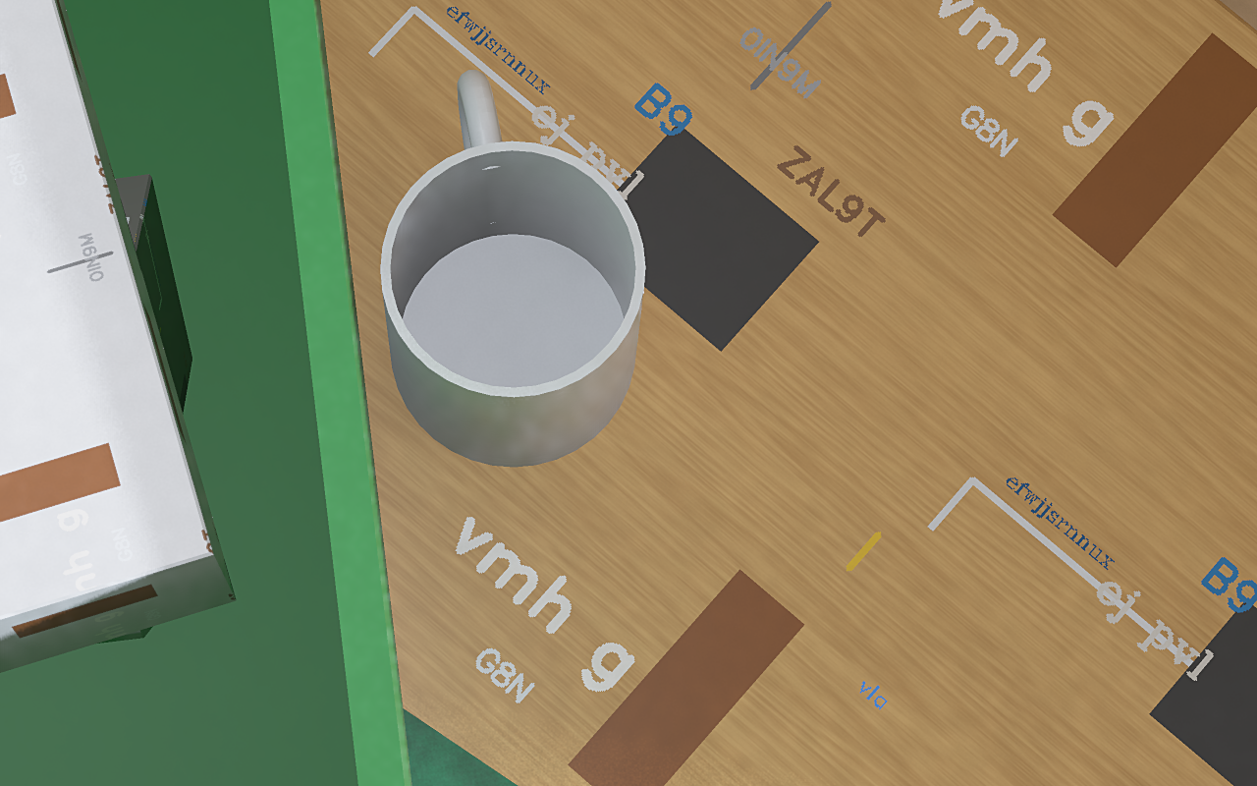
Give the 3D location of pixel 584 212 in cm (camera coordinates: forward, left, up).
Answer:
(127.4, 1.4, 5.7)

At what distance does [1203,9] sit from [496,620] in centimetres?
31.8

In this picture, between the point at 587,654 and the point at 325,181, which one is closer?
the point at 325,181

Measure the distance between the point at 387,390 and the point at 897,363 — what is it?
16.9 centimetres

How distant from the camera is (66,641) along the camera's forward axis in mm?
1133

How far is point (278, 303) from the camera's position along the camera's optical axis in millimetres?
1318

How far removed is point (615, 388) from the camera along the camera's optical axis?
127.6 centimetres

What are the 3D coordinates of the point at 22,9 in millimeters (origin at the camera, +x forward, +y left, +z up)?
(1148, 174, 110)

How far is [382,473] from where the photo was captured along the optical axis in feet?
4.299

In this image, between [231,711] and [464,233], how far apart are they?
0.173 m

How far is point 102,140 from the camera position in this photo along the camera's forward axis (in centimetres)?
118.3

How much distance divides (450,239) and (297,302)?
5.6 cm

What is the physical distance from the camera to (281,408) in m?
1.310

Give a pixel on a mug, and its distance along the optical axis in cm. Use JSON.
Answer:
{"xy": [512, 295], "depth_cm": 132.1}

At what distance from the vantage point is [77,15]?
133.9cm

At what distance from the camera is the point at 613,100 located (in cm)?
134.2

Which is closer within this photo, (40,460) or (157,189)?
(40,460)
